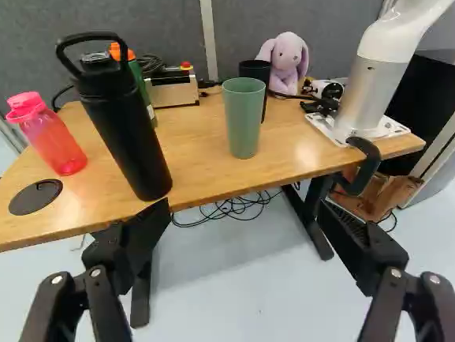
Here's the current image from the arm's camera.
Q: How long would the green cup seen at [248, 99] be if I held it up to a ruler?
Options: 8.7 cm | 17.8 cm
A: 17.8 cm
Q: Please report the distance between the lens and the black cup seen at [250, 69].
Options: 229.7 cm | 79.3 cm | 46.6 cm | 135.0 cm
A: 46.6 cm
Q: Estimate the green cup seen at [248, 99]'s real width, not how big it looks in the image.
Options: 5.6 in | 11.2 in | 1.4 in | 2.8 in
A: 2.8 in
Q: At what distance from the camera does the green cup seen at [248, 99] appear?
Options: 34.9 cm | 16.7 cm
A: 34.9 cm
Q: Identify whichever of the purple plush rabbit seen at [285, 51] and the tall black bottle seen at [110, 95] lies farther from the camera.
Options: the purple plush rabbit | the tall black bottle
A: the purple plush rabbit
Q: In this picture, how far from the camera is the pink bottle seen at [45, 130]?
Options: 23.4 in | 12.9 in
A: 12.9 in
